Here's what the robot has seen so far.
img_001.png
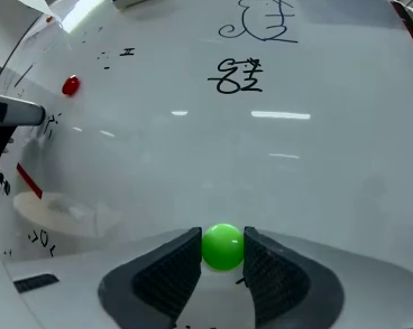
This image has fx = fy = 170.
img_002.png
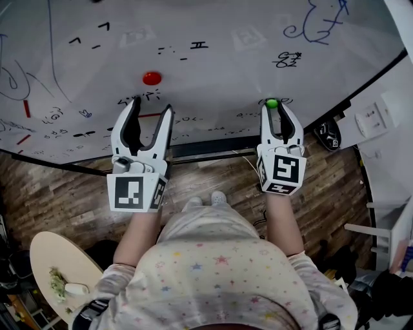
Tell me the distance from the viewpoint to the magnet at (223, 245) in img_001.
About 11.1 centimetres from the camera.
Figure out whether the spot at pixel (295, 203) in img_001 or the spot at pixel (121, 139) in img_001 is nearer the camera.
The spot at pixel (295, 203) in img_001.
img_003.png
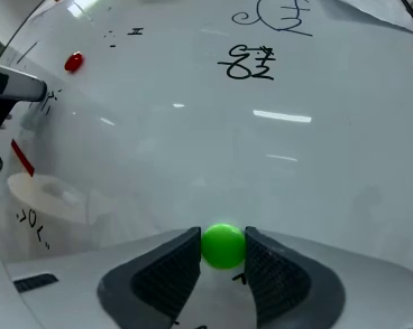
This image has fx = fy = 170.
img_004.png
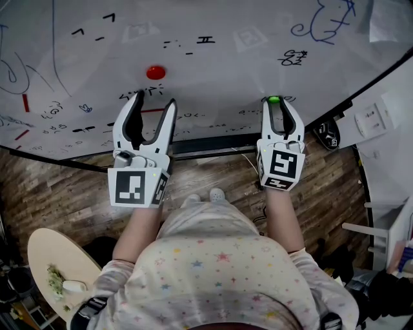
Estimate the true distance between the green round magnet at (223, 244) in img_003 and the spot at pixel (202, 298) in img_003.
Roughly 4.3 centimetres.
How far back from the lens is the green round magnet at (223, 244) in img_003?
Its depth is about 11.1 centimetres.
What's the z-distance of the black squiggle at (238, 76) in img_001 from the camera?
Somewhere near 14.0 centimetres.
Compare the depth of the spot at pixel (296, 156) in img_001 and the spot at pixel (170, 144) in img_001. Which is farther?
The spot at pixel (170, 144) in img_001 is the more distant one.
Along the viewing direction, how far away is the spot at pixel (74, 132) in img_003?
The depth is 15.2 centimetres.
